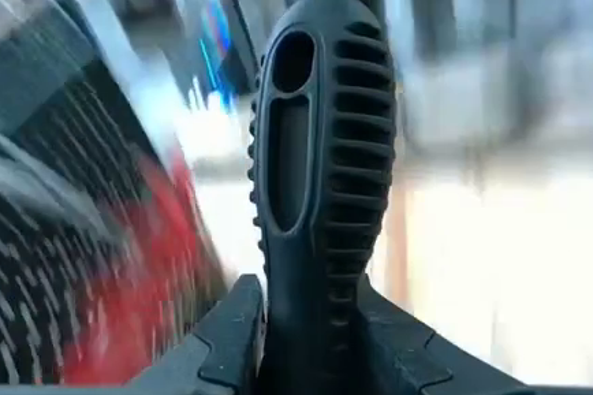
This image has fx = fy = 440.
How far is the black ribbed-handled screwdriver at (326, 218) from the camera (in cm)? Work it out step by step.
Actual span ≈ 2.3 cm
Edges: (257, 217), (381, 220)
Apparent span = √((381 - 257)² + (220 - 217)²) = 124 px
Distance = focal length · actual span / apparent span = 440 · 2.3 / 124 = 8.2 cm
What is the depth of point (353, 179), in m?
0.079
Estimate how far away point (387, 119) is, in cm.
8.0
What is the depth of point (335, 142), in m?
0.078
